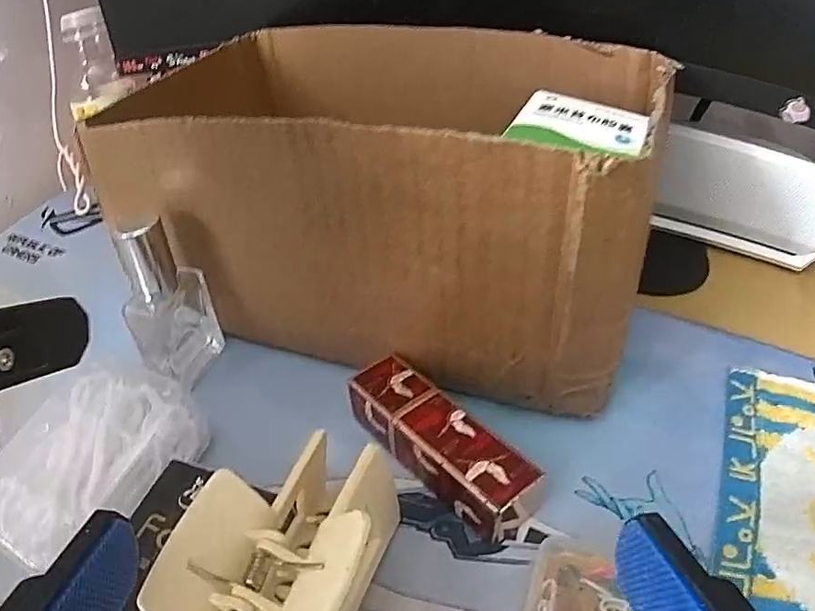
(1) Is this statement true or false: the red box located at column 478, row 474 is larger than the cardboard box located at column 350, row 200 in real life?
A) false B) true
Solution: A
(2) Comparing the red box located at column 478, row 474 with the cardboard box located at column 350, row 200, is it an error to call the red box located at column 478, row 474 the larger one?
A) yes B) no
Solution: A
